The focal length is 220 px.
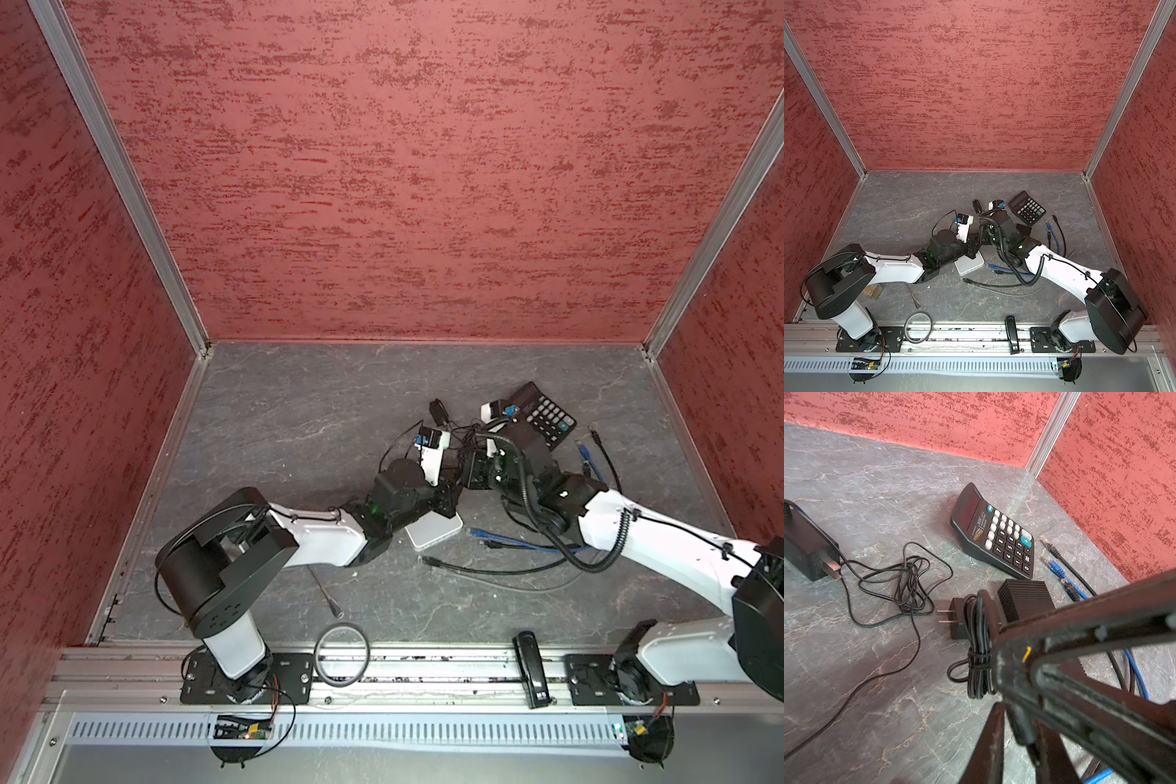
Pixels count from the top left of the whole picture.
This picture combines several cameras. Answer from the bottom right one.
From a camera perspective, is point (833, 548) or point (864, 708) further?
point (833, 548)

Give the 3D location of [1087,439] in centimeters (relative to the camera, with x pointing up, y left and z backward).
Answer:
(37.1, -28.6, -54.5)

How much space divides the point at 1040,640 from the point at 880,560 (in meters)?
0.249

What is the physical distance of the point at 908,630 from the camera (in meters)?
0.232

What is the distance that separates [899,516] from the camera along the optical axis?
32.4cm

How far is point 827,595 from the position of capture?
22.8 centimetres

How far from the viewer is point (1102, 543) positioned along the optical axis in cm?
56.8

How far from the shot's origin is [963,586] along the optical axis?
29.0cm

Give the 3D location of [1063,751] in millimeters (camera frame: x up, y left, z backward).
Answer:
(-46, -26, -64)

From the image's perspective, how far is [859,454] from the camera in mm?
371

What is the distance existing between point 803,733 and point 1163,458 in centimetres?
67.9

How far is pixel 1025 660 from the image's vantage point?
0.199 feet

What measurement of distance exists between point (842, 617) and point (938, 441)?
1.389ft

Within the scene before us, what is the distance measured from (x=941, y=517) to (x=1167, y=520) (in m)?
0.495

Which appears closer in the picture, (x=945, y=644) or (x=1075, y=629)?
(x=1075, y=629)

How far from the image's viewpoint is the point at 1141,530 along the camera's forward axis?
0.484 metres
